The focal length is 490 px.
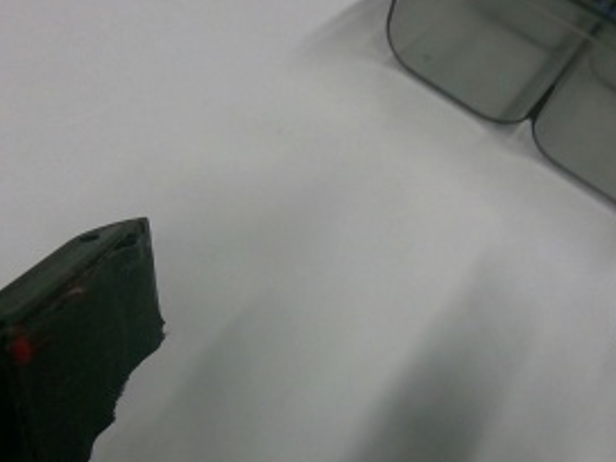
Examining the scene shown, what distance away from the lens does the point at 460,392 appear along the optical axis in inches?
4.78

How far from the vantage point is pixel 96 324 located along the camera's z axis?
2.87 inches

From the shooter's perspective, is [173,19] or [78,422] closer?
[78,422]

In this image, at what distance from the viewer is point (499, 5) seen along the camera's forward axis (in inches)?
5.75

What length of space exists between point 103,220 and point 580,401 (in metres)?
0.134

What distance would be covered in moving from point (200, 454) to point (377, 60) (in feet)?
0.466

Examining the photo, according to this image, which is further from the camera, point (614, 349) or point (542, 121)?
point (542, 121)

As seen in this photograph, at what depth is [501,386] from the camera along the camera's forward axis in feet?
0.405

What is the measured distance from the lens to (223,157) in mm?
150

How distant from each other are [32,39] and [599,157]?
18.9cm

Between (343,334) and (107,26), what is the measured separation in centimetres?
13.2

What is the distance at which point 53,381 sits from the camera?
6.4 centimetres

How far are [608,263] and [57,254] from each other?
0.149 meters

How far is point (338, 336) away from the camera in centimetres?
12.5

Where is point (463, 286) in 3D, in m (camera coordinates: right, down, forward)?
(0.044, 0.016, 0.137)

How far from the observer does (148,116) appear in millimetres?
154

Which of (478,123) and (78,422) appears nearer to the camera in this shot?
(78,422)

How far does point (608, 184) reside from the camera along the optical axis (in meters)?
0.157

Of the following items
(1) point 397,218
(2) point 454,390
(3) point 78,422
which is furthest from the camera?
(1) point 397,218

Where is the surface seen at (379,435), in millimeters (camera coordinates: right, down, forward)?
(17, 48, 114)

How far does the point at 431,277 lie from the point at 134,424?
0.082 metres

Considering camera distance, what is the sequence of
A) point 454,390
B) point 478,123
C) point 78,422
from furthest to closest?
point 478,123, point 454,390, point 78,422

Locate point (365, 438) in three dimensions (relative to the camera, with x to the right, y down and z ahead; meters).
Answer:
(0.014, 0.048, 0.114)
